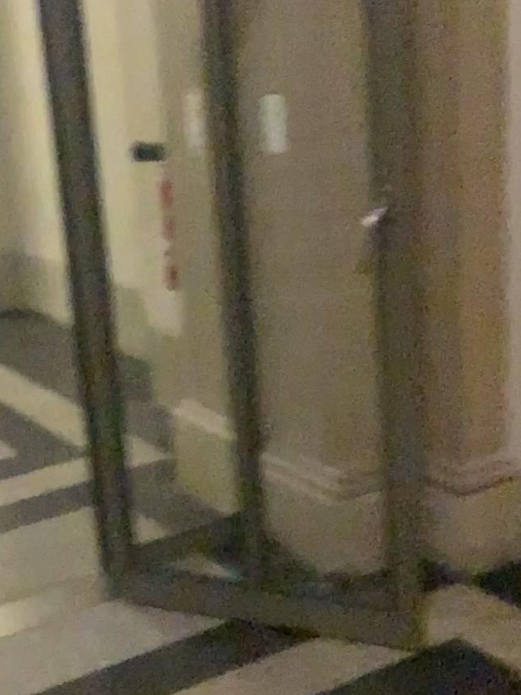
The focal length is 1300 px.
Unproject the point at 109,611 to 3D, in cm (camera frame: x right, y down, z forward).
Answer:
(-38, 66, 326)

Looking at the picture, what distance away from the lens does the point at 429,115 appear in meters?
3.11

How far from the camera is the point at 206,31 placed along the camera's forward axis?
339 cm

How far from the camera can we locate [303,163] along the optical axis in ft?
10.6

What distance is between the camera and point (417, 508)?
11.0 feet

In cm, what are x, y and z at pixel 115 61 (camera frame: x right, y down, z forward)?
(-52, -104, 469)

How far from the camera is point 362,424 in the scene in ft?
10.8

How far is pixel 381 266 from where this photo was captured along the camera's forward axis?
9.91 ft

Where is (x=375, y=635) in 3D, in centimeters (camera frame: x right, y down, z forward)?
(27, 67, 307)

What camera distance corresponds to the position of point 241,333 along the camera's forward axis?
11.8 feet

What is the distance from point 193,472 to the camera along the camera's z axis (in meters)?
3.80

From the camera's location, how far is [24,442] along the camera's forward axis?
14.7ft
